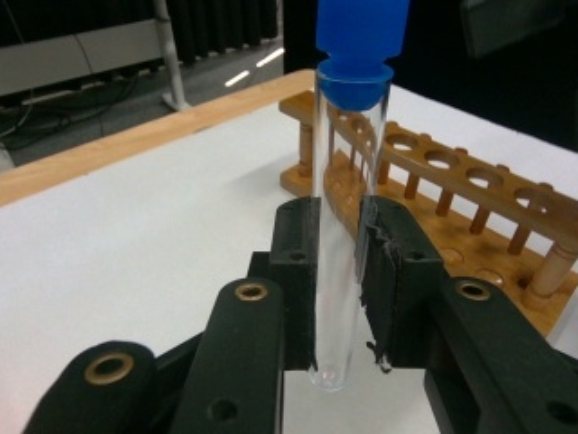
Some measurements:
[request] Please tell me the depth of the spot at pixel <327, 87> as seen from the camera.
[1] 6.5 centimetres [2] 13.4 centimetres
[reply] 1
[request] Next: the spot at pixel <174, 369> or the spot at pixel <161, 221>, which is closer to the camera?
[1] the spot at pixel <174, 369> [2] the spot at pixel <161, 221>
[reply] 1
[request] Is the spot at pixel <181, 29> nearer the camera than the spot at pixel <535, 118> is?
[1] Yes [2] No
[reply] 2
[request] am i right that the spot at pixel <275, 100> is further from camera than the spot at pixel <477, 259>
[1] Yes [2] No
[reply] 1
[request] If I drew a straight line from the spot at pixel <275, 100> to the spot at pixel <161, 221>, how long would it be?
[1] 14.1 centimetres [2] 6.8 centimetres [3] 29.4 centimetres [4] 61.4 centimetres
[reply] 3
